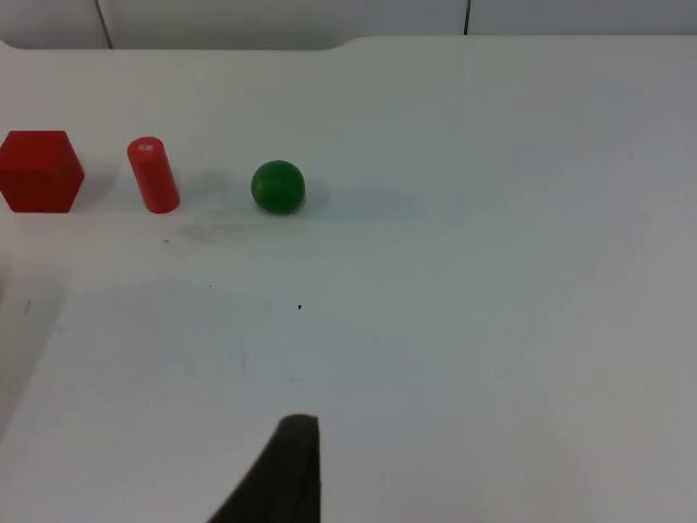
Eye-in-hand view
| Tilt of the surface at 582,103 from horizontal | 0° |
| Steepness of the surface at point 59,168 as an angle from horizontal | 89° |
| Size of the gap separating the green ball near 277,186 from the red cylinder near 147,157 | 6.4 cm |
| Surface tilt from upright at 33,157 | 88° |
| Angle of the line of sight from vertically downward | 42° |
